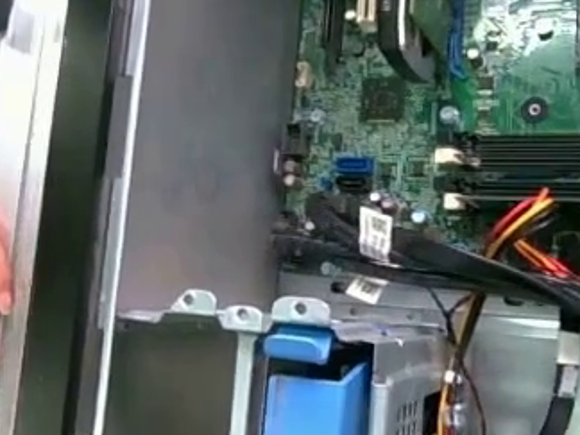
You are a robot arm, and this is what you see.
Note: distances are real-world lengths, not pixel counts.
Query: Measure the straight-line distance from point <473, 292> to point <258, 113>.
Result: 13.2 cm
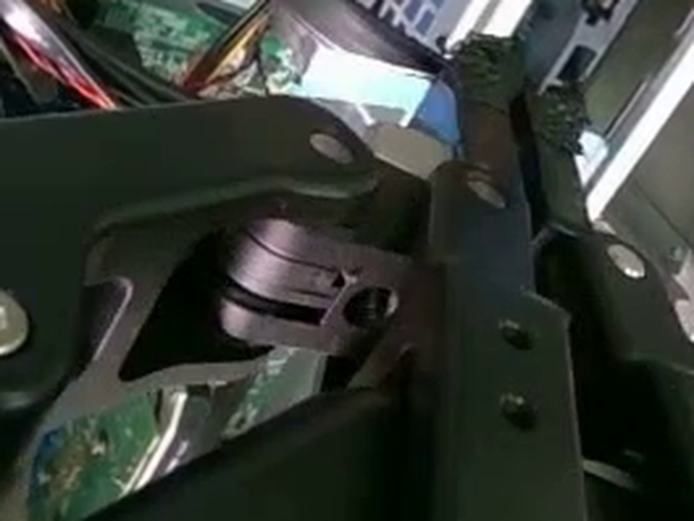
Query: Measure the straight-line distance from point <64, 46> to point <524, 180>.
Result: 13.7 cm
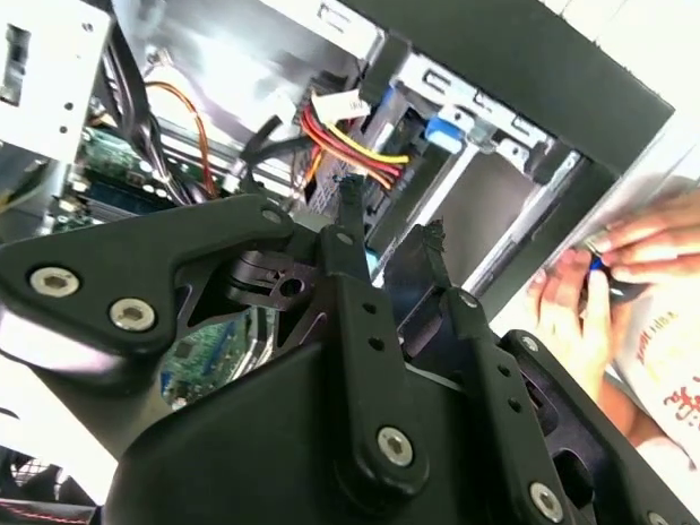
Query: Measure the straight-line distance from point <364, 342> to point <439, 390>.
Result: 2.0 cm
